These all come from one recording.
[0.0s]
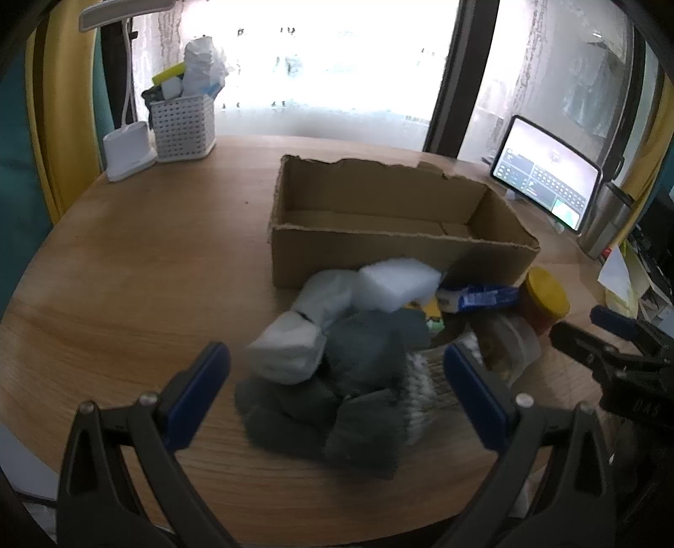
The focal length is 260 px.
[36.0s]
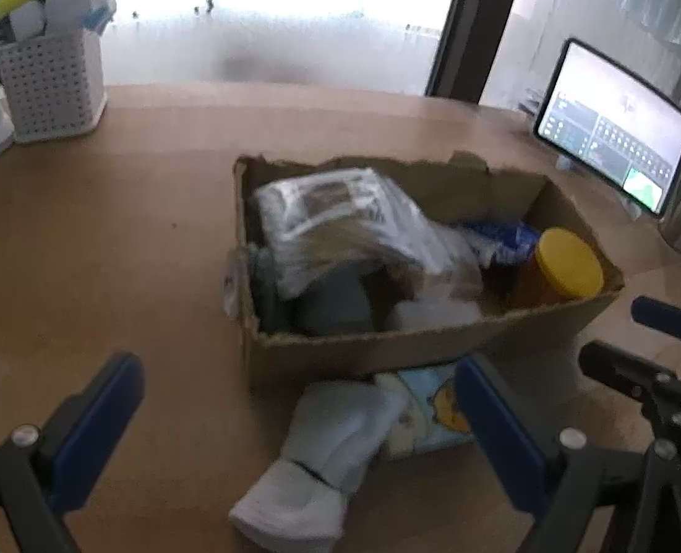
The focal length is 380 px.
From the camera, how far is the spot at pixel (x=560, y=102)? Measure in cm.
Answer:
43.5 cm
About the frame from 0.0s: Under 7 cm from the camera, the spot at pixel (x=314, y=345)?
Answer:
No
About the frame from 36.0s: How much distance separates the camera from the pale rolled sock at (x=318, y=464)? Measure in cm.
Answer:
15.2 cm
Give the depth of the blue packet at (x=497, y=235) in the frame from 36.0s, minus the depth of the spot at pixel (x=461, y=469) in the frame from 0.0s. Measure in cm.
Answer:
14.1 cm
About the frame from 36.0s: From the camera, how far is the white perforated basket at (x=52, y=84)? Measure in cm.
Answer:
24.5 cm
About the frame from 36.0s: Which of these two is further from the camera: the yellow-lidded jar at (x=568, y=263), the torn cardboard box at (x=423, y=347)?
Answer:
The yellow-lidded jar
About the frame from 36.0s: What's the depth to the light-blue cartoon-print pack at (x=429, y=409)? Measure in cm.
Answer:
18.8 cm
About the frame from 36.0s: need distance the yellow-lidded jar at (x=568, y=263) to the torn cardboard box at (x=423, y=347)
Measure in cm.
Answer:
12.7 cm
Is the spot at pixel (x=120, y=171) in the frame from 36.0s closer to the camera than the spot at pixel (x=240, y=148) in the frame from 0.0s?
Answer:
Yes
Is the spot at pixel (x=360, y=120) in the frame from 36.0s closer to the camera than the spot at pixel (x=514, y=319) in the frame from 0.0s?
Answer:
No
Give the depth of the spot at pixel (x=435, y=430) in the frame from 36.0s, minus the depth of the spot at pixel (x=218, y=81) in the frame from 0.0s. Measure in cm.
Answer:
-11.0 cm
